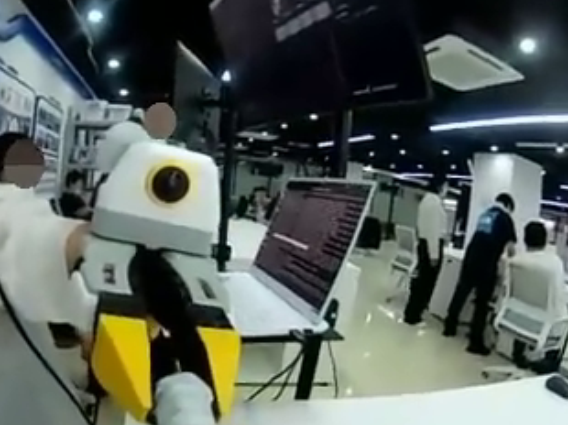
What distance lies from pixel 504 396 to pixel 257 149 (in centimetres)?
445.7

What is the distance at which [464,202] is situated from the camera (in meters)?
5.634

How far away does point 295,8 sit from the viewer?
624 millimetres

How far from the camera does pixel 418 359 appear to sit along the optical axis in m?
2.799

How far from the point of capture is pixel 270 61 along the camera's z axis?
743mm

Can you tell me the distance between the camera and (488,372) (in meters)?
2.615

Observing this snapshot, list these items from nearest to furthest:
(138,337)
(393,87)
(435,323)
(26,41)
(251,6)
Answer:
1. (138,337)
2. (393,87)
3. (251,6)
4. (26,41)
5. (435,323)

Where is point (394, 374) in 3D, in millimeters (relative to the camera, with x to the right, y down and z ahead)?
(828, 1083, 2486)

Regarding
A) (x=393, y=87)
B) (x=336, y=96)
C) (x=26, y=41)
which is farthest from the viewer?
(x=26, y=41)

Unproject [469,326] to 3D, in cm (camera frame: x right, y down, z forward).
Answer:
(183.8, 97.5, 330.7)

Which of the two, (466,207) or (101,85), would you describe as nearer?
(101,85)

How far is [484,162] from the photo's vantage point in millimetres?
5608

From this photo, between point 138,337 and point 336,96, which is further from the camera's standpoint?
point 336,96

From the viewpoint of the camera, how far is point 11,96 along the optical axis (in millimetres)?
2145

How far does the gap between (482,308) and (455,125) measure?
276.2cm

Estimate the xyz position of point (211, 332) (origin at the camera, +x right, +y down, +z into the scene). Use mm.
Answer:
(-35, 59, 181)

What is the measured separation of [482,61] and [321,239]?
2.947 m

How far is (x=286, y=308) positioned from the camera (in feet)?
2.201

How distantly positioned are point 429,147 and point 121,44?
14.678 feet

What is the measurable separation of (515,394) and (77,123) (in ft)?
14.704

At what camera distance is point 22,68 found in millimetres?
2274

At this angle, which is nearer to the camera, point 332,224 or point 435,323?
point 332,224

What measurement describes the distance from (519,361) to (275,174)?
3.462 meters
